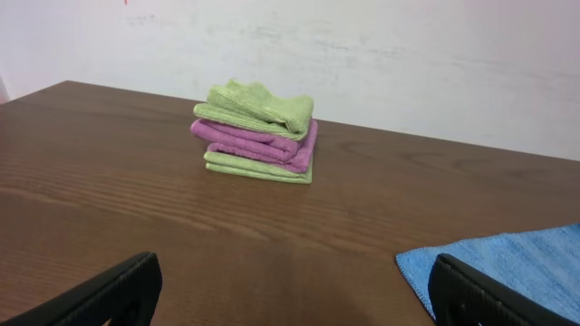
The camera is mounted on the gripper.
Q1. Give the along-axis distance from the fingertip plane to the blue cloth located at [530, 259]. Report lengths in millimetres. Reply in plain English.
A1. Looking down the gripper's axis, the fingertips are behind the blue cloth located at [530, 259] by 190 millimetres.

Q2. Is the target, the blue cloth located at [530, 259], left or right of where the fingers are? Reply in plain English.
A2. The lateral correction needed for the blue cloth located at [530, 259] is to the right.

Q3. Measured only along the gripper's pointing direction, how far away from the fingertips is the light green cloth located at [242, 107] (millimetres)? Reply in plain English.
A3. The along-axis distance from the fingertips to the light green cloth located at [242, 107] works out to 312 millimetres.

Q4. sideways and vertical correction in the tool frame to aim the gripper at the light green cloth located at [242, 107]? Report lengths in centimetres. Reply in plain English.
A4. To center the light green cloth located at [242, 107] on the tool axis, the gripper moves 6.6 centimetres to the left and 3.2 centimetres down.

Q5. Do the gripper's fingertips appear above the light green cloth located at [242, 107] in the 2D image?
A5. No.

